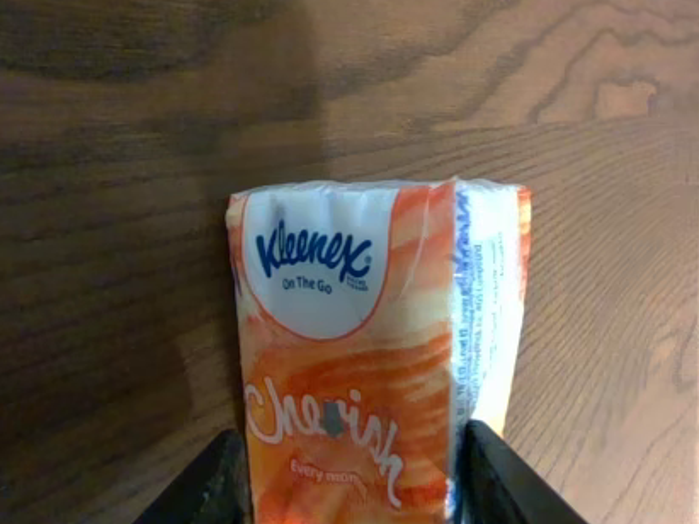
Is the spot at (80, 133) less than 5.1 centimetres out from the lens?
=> Nope.
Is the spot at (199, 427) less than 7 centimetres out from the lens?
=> Nope.
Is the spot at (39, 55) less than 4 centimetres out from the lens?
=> Nope.
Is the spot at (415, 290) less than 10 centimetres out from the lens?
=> Yep.
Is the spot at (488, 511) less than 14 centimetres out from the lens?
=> Yep.
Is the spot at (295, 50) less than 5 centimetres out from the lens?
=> Nope.
